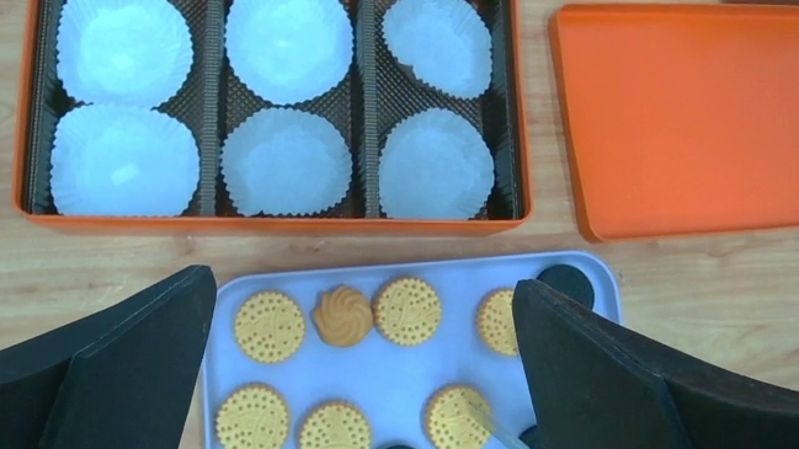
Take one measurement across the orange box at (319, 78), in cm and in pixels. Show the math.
Actual size ≈ 32.2 cm
Opposite edges: (22, 71), (519, 84)
Apparent size = √((519 - 22)² + (84 - 71)²) = 497 px
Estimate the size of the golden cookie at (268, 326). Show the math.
Actual size ≈ 4.7 cm
Opposite edges: (237, 311), (300, 342)
Apparent size = √((300 - 237)² + (342 - 311)²) = 70 px
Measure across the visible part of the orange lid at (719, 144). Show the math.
Actual size ≈ 20.6 cm
Opposite edges: (710, 5), (726, 231)
Apparent size = √((726 - 710)² + (231 - 5)²) = 227 px
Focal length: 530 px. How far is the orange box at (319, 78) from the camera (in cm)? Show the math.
Distance = focal length × actual size / apparent size = 530 × 32.2 / 497 = 34.3 cm
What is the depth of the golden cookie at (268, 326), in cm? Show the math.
Distance = focal length × actual size / apparent size = 530 × 4.7 / 70 = 35.6 cm
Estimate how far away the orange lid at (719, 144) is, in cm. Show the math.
Distance = focal length × actual size / apparent size = 530 × 20.6 / 227 = 48.1 cm
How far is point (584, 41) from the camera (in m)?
0.450
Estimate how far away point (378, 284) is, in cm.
38.1
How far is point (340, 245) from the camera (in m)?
0.385
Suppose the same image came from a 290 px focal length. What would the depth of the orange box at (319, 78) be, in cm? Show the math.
Distance = focal length × actual size / apparent size = 290 × 32.2 / 497 = 18.8 cm
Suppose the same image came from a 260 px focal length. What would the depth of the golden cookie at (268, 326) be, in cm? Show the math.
Distance = focal length × actual size / apparent size = 260 × 4.7 / 70 = 17.5 cm
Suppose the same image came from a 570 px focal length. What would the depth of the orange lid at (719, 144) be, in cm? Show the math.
Distance = focal length × actual size / apparent size = 570 × 20.6 / 227 = 51.7 cm
